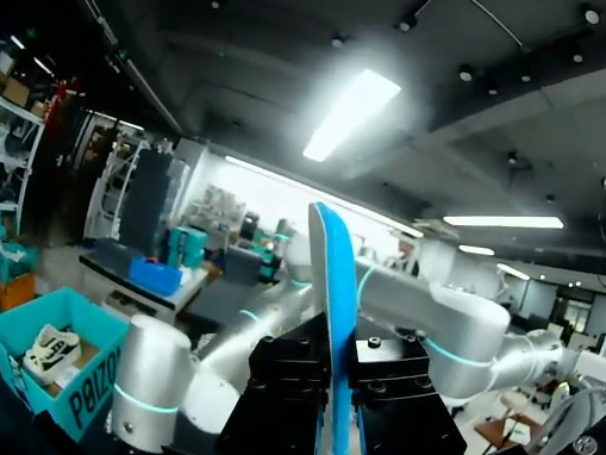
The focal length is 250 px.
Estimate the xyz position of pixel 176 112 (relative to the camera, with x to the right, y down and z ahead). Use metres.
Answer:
(-2.593, -2.240, 4.199)

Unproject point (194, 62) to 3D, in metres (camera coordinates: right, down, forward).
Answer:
(-1.661, -2.338, 2.825)

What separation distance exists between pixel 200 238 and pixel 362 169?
280.1 centimetres

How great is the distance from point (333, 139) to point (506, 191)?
275.6 centimetres

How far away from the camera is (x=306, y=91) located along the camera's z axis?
9.310 feet

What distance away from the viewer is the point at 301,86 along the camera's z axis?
2.783 m

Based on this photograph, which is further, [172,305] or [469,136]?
[469,136]

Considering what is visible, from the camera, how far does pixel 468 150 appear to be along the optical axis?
2607 millimetres

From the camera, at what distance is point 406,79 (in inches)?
79.62

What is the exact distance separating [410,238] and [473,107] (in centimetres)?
385.4

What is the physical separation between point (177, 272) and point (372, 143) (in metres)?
3.069

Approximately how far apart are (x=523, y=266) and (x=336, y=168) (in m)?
5.384

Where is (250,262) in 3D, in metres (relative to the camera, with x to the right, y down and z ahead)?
(-0.485, 0.320, 2.271)

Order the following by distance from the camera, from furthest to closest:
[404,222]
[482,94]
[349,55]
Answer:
[404,222] → [349,55] → [482,94]

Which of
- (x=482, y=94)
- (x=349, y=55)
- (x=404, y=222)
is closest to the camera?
(x=482, y=94)

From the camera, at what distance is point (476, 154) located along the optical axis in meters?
2.578

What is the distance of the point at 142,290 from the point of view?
1239 millimetres

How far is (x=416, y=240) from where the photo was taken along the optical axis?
5.168m

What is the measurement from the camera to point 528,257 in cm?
447.1

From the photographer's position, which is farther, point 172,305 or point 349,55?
point 349,55

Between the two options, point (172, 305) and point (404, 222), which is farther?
point (404, 222)

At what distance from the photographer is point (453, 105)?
1964 mm

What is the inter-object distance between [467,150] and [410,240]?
2875mm
